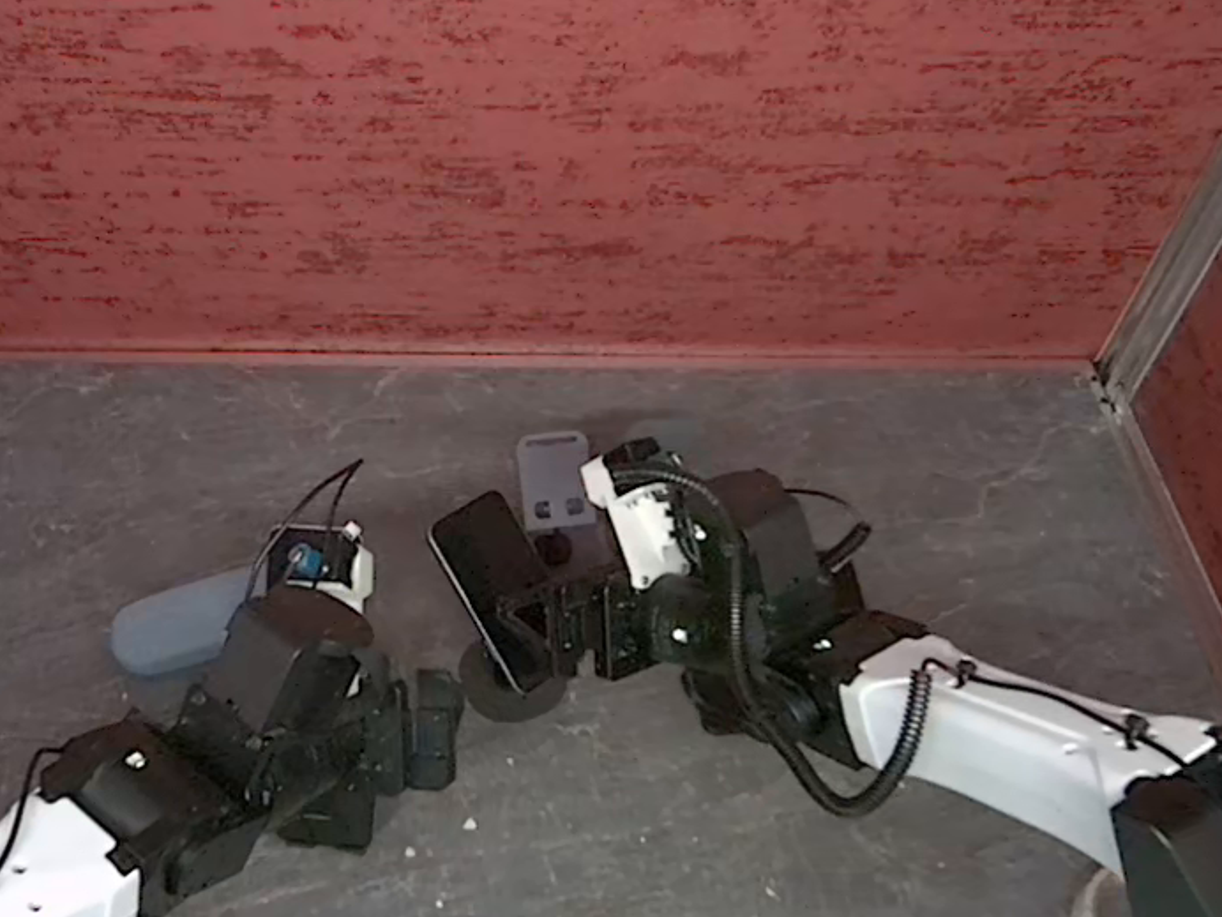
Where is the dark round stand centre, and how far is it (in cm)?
(484, 681), 97.8 cm
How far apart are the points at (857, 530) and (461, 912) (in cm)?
38.9
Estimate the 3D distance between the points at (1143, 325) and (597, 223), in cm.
53.3
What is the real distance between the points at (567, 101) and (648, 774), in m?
0.54
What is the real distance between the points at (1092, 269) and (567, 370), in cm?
49.2
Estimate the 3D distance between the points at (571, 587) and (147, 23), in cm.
55.2
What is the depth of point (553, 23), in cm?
97.8
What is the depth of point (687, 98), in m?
1.04
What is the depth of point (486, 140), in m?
1.05
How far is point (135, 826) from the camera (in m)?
0.55
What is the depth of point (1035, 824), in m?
0.57
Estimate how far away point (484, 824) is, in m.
0.94
